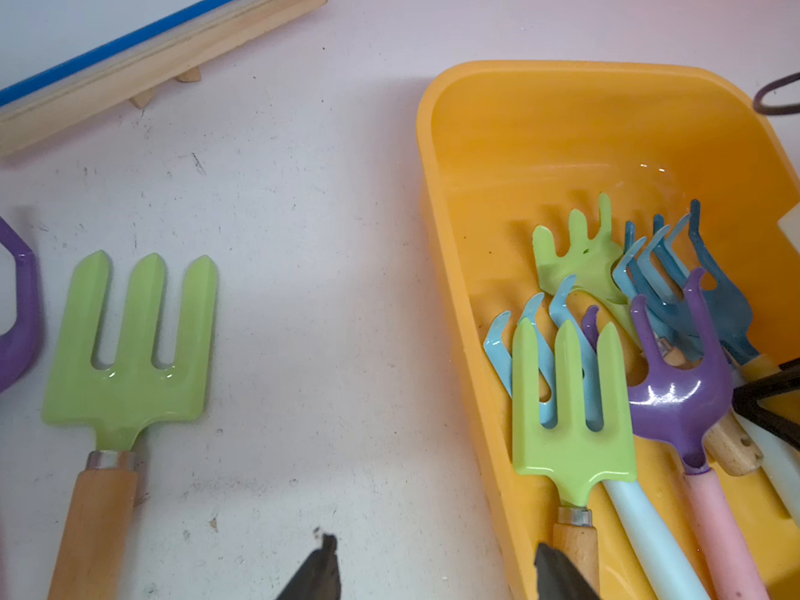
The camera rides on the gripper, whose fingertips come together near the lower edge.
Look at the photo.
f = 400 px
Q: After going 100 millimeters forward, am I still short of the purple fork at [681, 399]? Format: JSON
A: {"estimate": true}
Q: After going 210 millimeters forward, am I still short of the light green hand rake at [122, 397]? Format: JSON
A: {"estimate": false}
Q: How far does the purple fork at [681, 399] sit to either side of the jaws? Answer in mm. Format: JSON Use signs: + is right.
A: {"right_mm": 149}
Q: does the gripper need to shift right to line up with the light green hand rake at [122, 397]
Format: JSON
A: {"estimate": false}
